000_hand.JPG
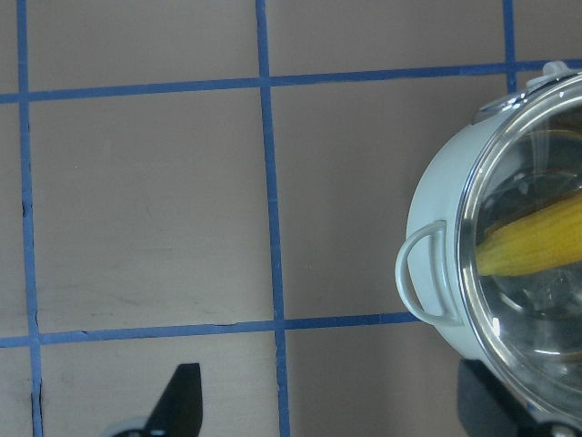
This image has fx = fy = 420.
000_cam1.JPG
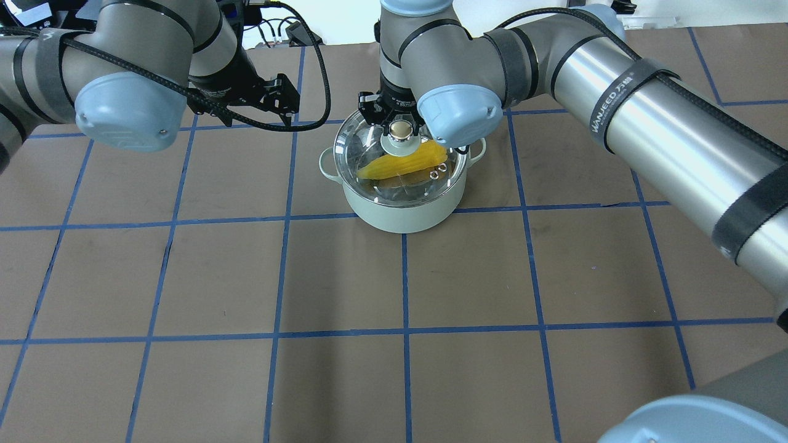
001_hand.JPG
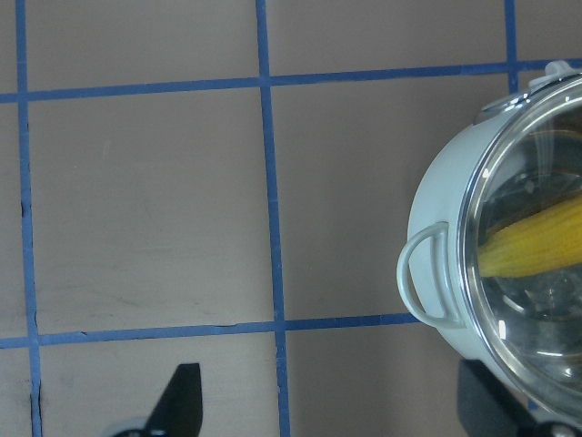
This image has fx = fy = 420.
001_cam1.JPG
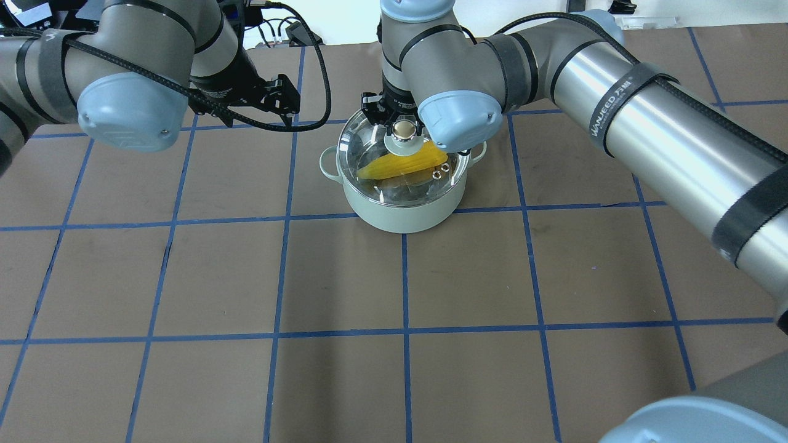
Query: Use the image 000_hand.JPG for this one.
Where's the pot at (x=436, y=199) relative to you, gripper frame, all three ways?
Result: right by 94 mm, up by 56 mm, forward by 159 mm
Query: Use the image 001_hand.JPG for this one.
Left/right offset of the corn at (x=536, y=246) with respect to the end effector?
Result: right by 173 mm
